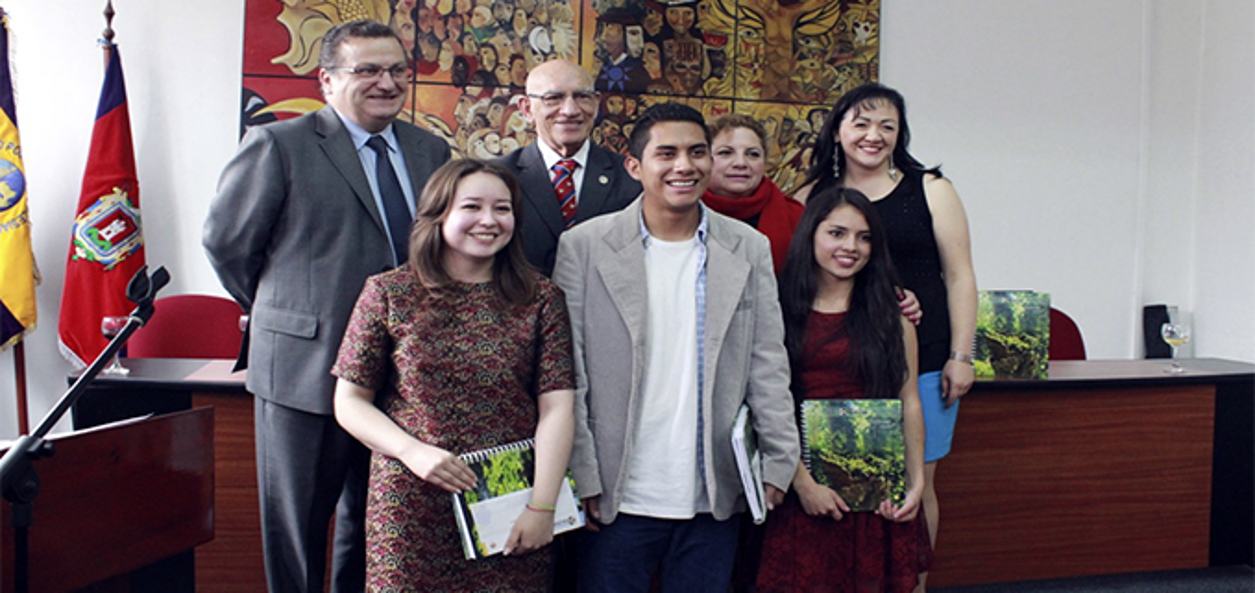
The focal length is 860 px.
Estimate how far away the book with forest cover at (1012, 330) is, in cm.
283.2
